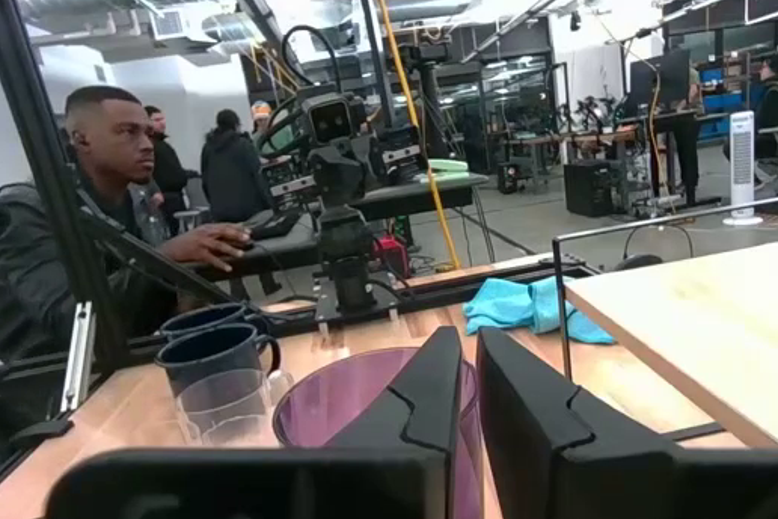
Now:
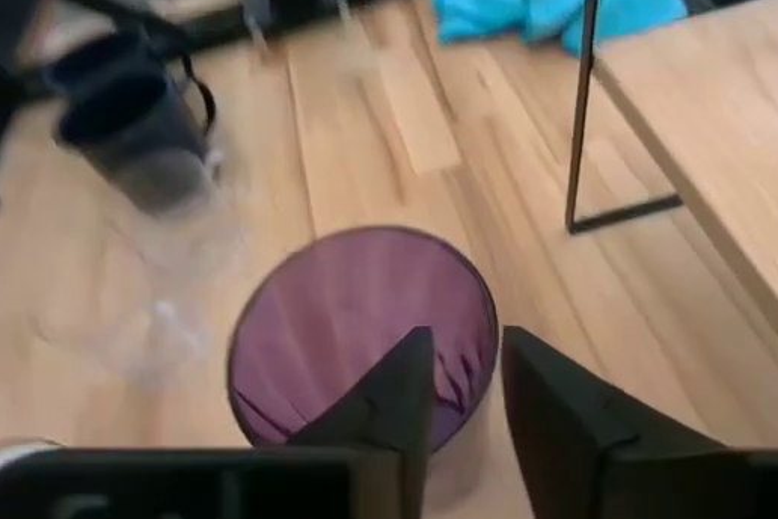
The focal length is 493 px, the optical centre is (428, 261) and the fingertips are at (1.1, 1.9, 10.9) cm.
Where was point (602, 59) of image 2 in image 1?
[569, 288]
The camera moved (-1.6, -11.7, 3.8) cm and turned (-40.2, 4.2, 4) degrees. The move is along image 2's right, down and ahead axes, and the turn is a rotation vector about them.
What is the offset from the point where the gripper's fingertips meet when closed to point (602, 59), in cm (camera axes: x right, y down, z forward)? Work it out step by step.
Match in image 1: (569, 288)
Lens distortion: small
Without the rotation = (569, 288) rotated by (40.2, -4.2, -4) degrees = (547, -120)
Shift in y = -120 - 59 = -179 px
Pixels from centre = -120 - 261 = -381 px
Depth = (focal length · move down - pixels from centre · move ahead) / shift = (493 · (-11.7) - (-381) · 3.8) / (-179) = (-5768.1 - (-1447.8)) / (-179) = -4320.3 / (-179) = 24.1 cm
Right of the camera = (x - centre x) · depth / focal length = (602 - 428) · 24.1 / 493 = 8.5 cm
Down from the camera = (y - centre y) · depth / focal length = (59 - 261) · 24.1 / 493 = -9.9 cm
Offset = (right, down, depth) - fingertips = (8.5, -9.9, 24.1) - (1.1, 1.9, 10.9) = (7.4, -11.8, 13.2) cm
Between the fingers? no
